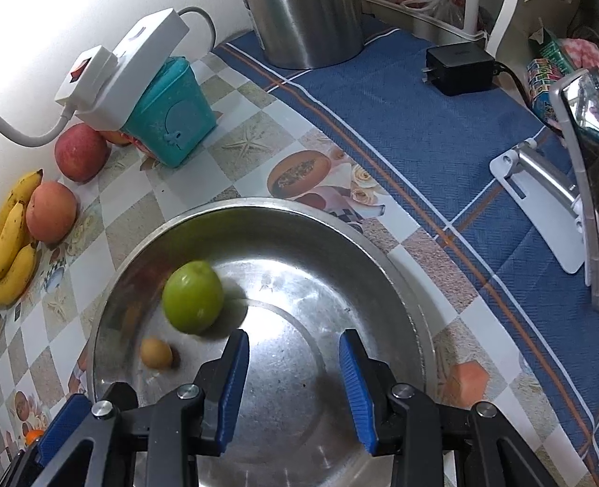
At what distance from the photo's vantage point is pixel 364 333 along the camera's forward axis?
163 millimetres

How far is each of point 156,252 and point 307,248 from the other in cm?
10.8

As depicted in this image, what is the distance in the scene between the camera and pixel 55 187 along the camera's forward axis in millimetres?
237

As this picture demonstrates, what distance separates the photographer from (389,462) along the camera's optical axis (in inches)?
4.66

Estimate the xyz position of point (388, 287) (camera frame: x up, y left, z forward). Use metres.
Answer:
(-0.023, -0.047, 0.147)

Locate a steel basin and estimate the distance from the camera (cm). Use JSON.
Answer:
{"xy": [406, 298], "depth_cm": 14.0}

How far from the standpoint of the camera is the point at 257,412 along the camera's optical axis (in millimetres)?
160

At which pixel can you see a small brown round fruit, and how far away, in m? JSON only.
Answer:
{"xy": [156, 353], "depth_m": 0.170}

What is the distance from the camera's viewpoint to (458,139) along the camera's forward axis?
20.9 centimetres

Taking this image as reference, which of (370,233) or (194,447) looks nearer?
(194,447)

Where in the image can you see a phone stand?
[566,203]

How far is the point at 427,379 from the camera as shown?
12.2 cm

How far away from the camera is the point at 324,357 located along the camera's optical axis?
6.55 inches

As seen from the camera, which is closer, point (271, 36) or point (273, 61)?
point (271, 36)

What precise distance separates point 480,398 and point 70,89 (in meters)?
0.332

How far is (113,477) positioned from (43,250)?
0.379 metres

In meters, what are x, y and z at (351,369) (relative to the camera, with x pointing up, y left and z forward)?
(-0.043, -0.018, 0.091)

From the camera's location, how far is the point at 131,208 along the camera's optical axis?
0.248 metres

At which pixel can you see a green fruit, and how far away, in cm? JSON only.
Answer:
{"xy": [192, 296], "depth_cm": 16.1}

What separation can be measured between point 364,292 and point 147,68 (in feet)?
0.736

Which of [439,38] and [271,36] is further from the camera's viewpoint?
[439,38]
